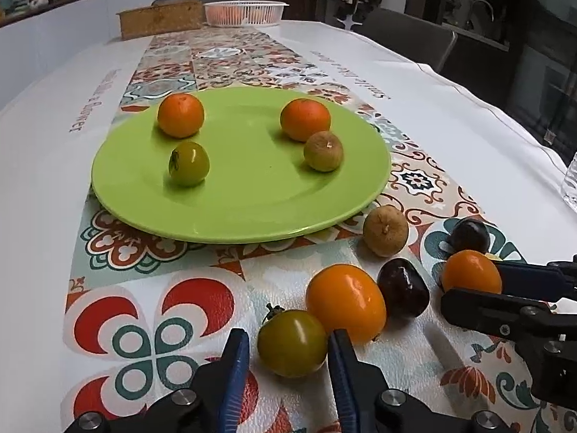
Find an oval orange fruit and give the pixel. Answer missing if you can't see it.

<345, 300>

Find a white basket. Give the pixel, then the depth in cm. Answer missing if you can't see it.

<246, 12>, 74.0 centimeters

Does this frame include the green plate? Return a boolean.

True

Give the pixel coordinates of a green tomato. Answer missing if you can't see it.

<292, 342>

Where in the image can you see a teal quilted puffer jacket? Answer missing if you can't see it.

missing

